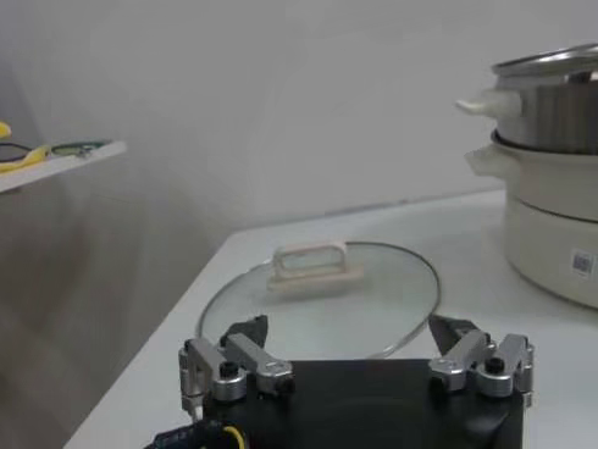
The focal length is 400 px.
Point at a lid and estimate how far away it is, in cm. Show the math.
Position in the image: (347, 297)
Edge pixels: (208, 302), (440, 298)
Apparent span = sqrt((440 - 208)**2 + (302 - 298)**2) = 232 px
Actual span ~ 29.2 cm
Distance = focal length * actual span / apparent span = 400 * 29.2 / 232 = 50.3 cm
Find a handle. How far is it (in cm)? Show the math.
Position in the image: (497, 103)
Edge pixels: (455, 104), (521, 104)
Apparent span = 521 - 455 = 66 px
Actual span ~ 6.2 cm
Distance = focal length * actual span / apparent span = 400 * 6.2 / 66 = 37.6 cm
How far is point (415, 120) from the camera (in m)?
0.69
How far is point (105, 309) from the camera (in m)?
0.89
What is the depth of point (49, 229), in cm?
83.0
